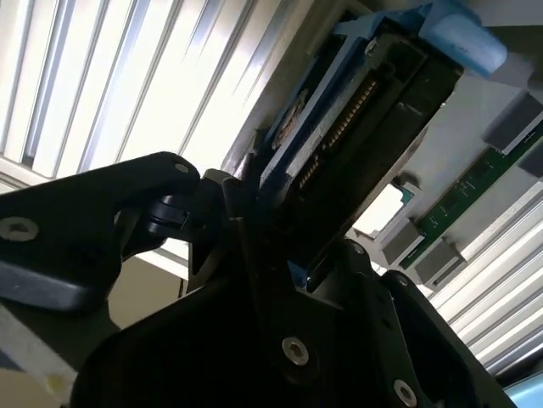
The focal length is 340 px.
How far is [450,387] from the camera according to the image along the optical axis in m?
0.084

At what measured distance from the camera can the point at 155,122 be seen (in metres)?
0.241

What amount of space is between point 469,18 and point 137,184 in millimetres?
103

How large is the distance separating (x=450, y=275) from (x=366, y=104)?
0.737ft

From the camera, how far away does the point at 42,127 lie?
246mm

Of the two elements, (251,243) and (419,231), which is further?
(419,231)

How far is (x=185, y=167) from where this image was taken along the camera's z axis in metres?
0.113

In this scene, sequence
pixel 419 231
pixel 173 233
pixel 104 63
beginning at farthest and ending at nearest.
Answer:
pixel 419 231, pixel 104 63, pixel 173 233

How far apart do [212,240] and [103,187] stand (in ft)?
0.141

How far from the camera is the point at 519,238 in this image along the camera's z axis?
278 millimetres

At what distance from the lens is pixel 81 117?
242mm

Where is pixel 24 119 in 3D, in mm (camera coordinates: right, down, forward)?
(-181, -62, 244)

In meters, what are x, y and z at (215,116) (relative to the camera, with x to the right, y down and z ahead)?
(-0.039, -0.061, 0.237)

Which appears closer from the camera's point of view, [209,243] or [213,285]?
[213,285]

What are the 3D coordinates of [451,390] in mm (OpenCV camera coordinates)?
(46, 47, 84)

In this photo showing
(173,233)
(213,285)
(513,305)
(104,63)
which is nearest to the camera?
(213,285)

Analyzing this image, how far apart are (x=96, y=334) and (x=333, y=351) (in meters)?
0.048

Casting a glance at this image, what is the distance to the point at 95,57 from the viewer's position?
0.222 metres

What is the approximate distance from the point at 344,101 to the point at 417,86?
21 millimetres

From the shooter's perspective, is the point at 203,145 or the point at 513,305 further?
the point at 513,305

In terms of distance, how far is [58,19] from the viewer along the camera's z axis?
21.2 centimetres

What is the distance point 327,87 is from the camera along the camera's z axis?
0.133 m

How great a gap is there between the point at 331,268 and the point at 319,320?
0.121 feet
